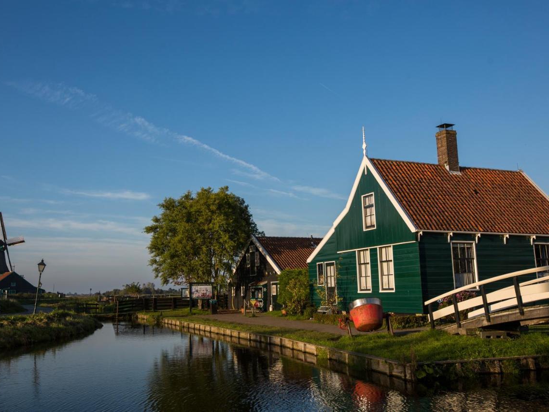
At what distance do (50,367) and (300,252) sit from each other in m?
24.6

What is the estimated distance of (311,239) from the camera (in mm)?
42098

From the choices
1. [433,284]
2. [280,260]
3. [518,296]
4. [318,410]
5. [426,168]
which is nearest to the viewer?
[318,410]

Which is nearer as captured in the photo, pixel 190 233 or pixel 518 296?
pixel 518 296

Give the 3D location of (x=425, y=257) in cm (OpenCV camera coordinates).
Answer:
(621, 213, 1993)

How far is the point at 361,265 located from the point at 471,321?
897cm

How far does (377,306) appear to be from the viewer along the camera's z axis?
15.8 m

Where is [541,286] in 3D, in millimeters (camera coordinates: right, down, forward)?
(6691, 2020, 12189)

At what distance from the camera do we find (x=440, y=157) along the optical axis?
2528cm

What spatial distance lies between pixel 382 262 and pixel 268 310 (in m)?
16.5

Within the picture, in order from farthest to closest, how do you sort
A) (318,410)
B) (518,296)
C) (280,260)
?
(280,260) → (518,296) → (318,410)

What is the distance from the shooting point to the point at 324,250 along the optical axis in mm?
26774

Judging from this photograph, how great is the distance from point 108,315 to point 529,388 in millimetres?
39753

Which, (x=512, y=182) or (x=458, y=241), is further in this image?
(x=512, y=182)

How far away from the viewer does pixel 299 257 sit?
1487 inches

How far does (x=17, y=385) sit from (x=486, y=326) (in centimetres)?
1355

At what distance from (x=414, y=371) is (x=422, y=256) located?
28.3ft

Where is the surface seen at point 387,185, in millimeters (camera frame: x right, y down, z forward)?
(5054, -908, 21770)

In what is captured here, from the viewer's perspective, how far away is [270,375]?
45.4ft

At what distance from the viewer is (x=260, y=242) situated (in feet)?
127

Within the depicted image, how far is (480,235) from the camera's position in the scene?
21124 mm

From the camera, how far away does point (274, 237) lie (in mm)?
40600

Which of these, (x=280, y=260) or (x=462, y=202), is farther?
(x=280, y=260)
